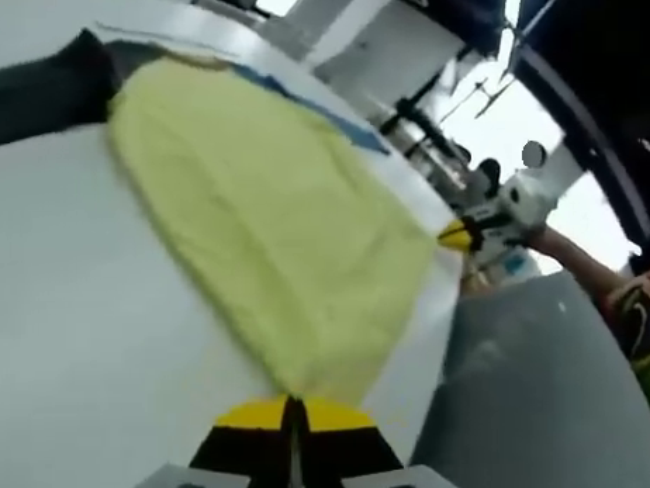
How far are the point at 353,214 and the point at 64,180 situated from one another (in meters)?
0.253

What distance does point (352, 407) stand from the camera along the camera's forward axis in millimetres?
142

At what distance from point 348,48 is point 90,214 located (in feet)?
16.894

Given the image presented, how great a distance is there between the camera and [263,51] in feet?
2.322

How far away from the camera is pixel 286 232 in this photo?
203 millimetres

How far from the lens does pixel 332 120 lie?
1.800ft

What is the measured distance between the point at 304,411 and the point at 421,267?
0.908ft

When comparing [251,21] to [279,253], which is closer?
[279,253]

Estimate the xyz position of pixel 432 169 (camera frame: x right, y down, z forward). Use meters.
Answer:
(0.852, -0.594, 2.201)

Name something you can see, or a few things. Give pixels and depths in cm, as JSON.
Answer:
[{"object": "yellow garment", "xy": [266, 222], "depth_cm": 19.6}]

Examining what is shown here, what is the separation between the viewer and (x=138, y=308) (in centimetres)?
10.3

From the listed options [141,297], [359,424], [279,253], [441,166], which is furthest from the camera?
[441,166]

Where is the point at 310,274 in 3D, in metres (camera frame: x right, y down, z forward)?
(-0.009, 0.020, 0.191)

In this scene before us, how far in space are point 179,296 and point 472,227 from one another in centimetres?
39.5

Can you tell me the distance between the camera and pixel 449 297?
350 millimetres

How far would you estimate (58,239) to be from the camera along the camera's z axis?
0.092 m

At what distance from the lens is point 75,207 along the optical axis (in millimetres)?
106

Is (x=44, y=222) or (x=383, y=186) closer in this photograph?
(x=44, y=222)
